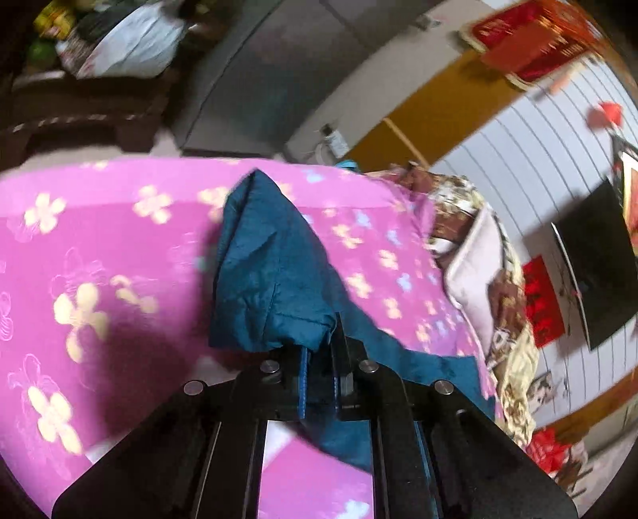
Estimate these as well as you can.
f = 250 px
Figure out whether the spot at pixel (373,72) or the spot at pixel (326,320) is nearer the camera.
spot at pixel (326,320)
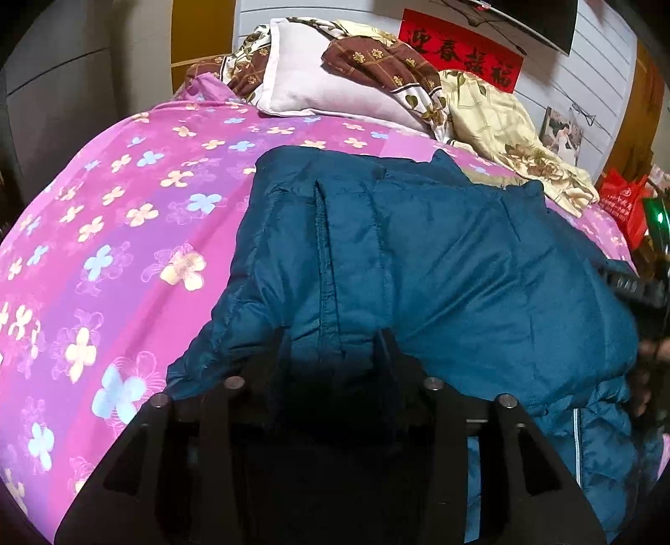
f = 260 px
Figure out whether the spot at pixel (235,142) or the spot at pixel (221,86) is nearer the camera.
spot at pixel (235,142)
